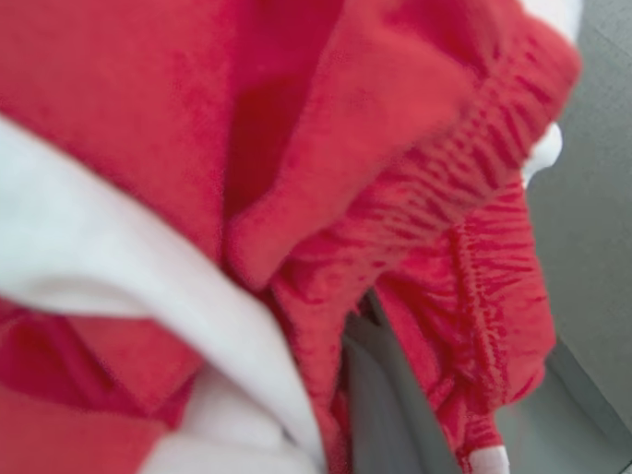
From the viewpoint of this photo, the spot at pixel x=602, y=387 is 431 millimetres away.
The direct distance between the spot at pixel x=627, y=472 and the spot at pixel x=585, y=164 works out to 366 millimetres.
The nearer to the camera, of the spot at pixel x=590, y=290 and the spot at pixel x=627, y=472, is the spot at pixel x=590, y=290.
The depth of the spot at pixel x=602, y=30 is 372 millimetres.
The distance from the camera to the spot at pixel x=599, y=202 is 382 millimetres.
